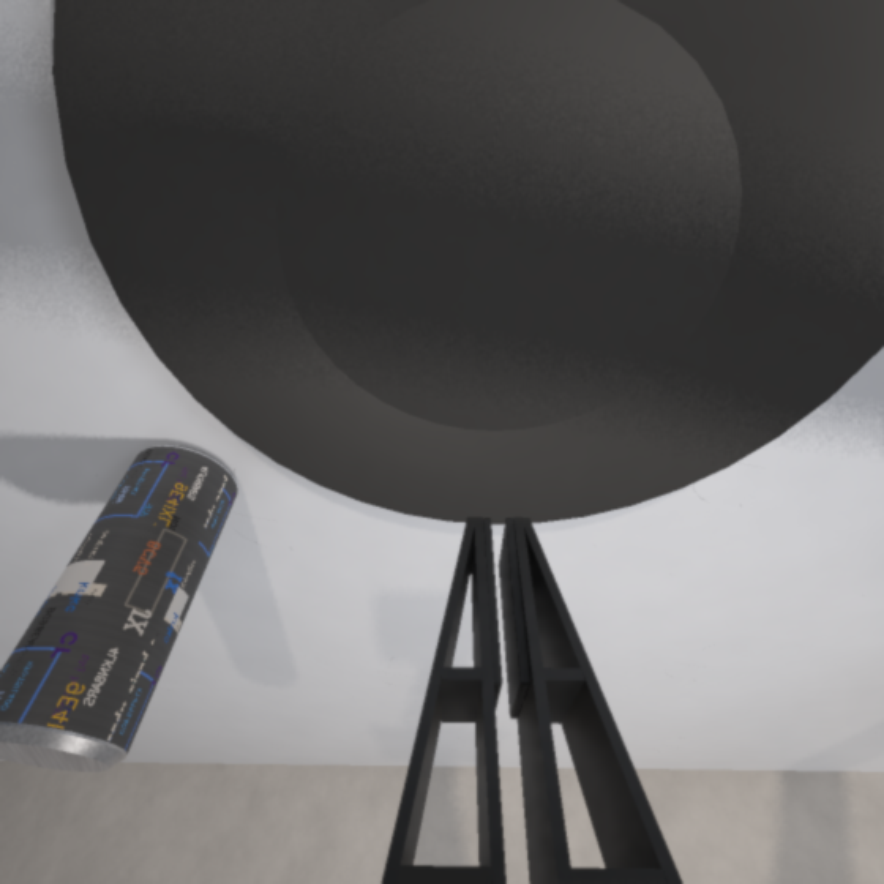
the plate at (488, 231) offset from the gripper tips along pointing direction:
11 cm.
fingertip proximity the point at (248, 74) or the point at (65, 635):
The point at (248, 74).
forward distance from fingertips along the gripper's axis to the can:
3 cm.
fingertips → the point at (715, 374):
14 cm.
